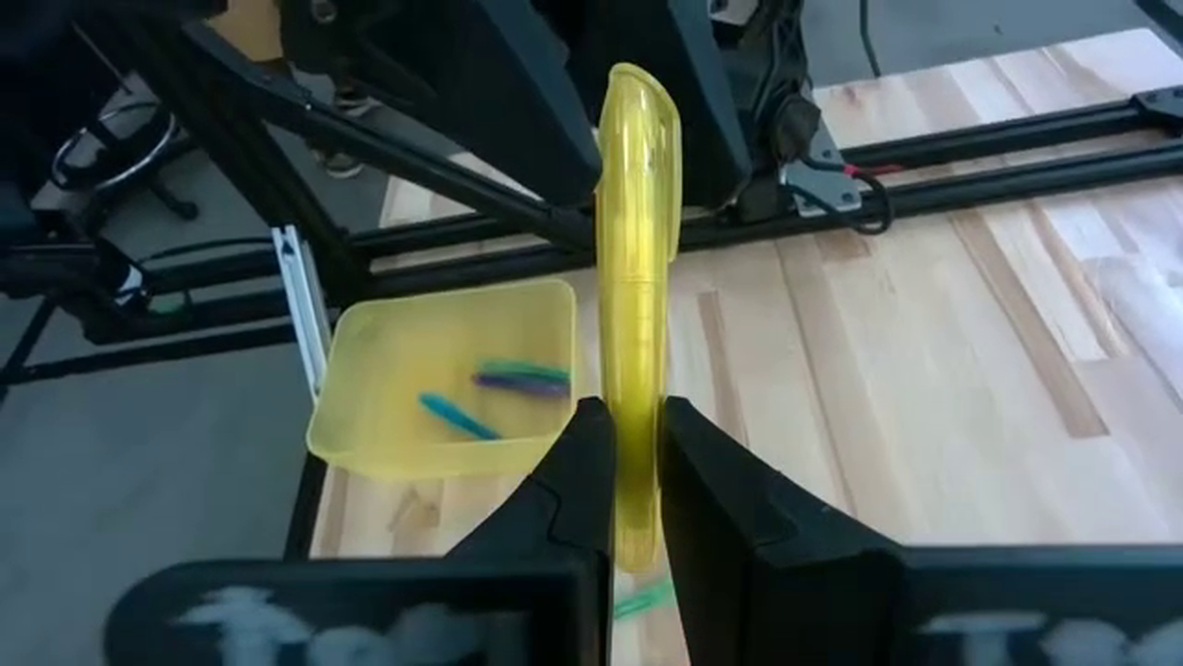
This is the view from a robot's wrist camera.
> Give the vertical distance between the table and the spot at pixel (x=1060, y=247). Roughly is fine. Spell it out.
zero inches
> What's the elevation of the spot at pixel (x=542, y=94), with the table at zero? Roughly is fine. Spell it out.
fourteen inches
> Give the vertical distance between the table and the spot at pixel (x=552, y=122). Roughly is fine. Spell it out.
thirteen inches
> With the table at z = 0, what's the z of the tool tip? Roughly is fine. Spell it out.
twelve inches
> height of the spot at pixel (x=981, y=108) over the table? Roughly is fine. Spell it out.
zero inches
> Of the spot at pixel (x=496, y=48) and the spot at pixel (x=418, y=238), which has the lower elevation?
the spot at pixel (x=418, y=238)
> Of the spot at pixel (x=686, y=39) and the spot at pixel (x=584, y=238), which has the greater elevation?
the spot at pixel (x=686, y=39)
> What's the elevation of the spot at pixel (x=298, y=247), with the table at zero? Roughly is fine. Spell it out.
four inches
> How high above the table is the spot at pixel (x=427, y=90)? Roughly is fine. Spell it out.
thirteen inches
